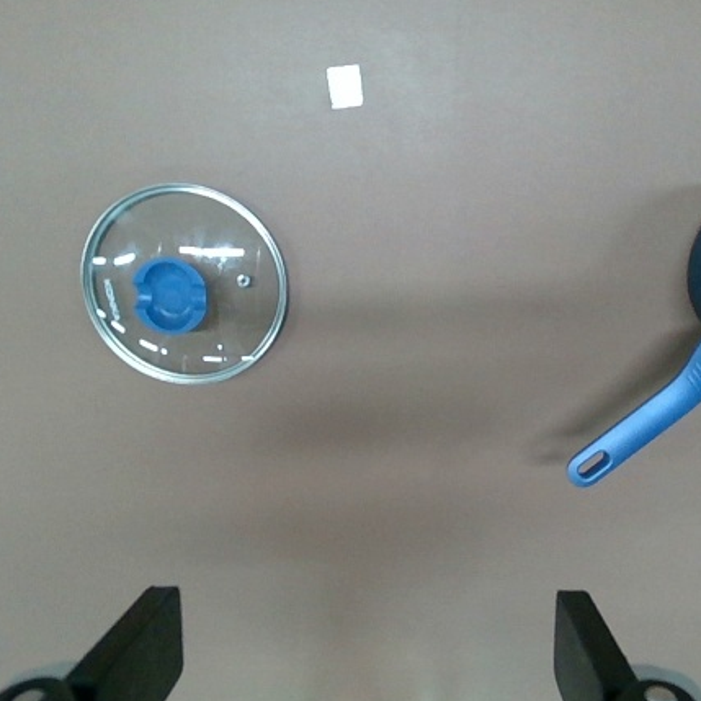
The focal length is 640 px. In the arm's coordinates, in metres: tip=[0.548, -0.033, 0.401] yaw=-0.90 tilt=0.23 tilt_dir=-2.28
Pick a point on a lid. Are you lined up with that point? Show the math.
Lid: at (183, 285)
Going straight down, the gripper lands at: (378, 290)
Gap right in the picture ≈ -0.150 m
Gap up in the picture ≈ 0.018 m
Picture right, in the arm's axes = (cos(yaw), sin(yaw)) = (cos(-0.90), sin(-0.90)) = (0.622, -0.783)
Picture up, in the arm's axes = (-sin(yaw), cos(yaw)) = (0.783, 0.622)
Move = gap right × picture right + gap up × picture up = -0.150 × (0.622, -0.783) + 0.018 × (0.783, 0.622) = (-0.079, 0.129) m
Goal = tip + move = (0.548, -0.033) + (-0.079, 0.129) = (0.469, 0.096) m
Length of the move = √((-0.079)² + 0.129²) = 0.151 m
Lined up (within 0.02 m)? 0.151 ≥ 0.02, so no
